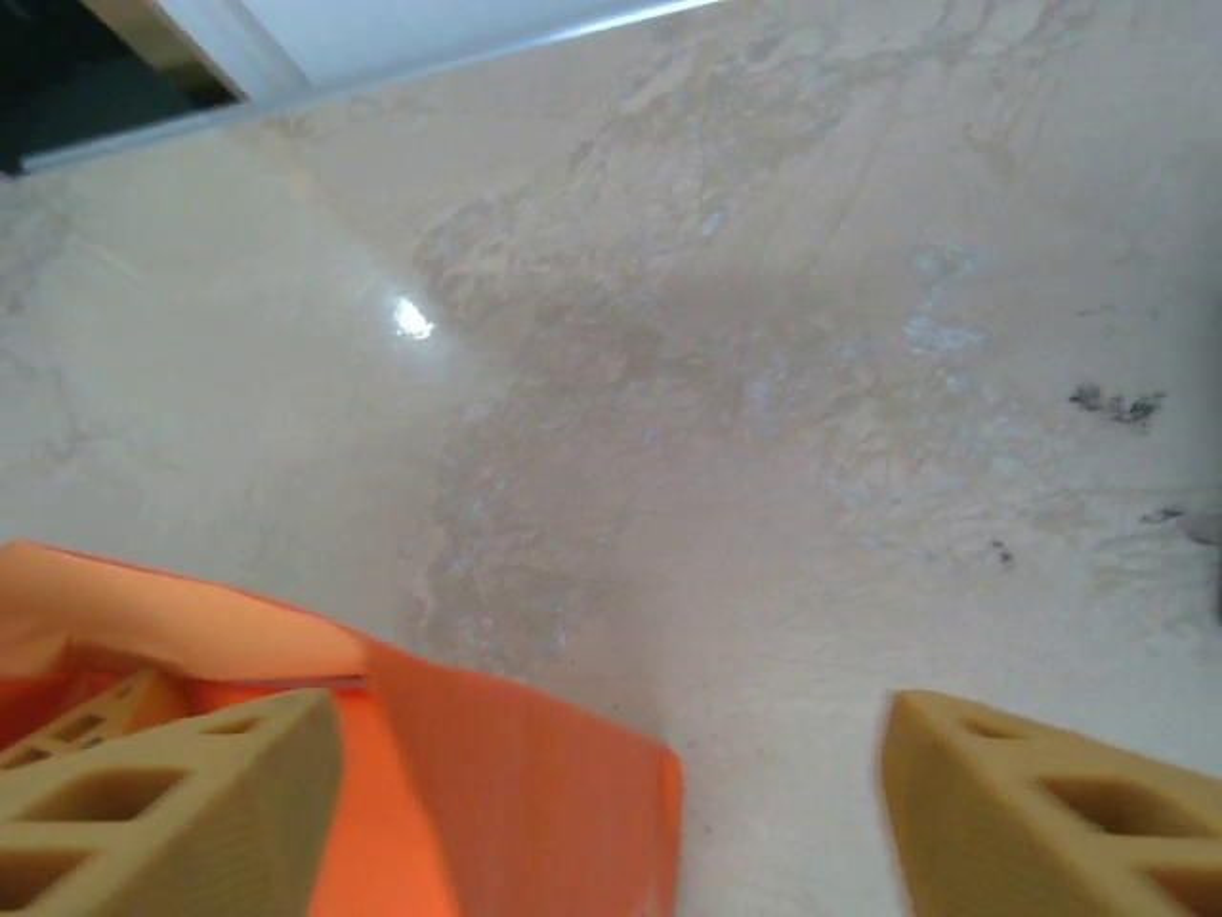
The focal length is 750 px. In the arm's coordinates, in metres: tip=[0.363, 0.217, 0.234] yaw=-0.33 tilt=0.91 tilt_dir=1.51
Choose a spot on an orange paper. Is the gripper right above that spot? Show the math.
Orange paper: pixel (518, 805)
Spot straight below the gripper: (798, 758)
Offset right in the image ≈ -0.050 m
Offset up in the image ≈ -0.013 m
Image right, in the arm's axes = (cos(yaw), sin(yaw)) = (cos(-0.33), sin(-0.33)) = (0.946, -0.324)
Image up, in the arm's axes = (-sin(yaw), cos(yaw)) = (0.324, 0.946)
Move = offset right × image right + offset up × image up = -0.050 × (0.946, -0.324) + (-0.013) × (0.324, 0.946) = (-0.052, 0.004) m
Target = tip + move = (0.363, 0.217) + (-0.052, 0.004) = (0.311, 0.221) m
Length of the move = √((-0.052)² + 0.004²) = 0.052 m
Lined up (within 0.02 m)? 0.052 ≥ 0.02, so no
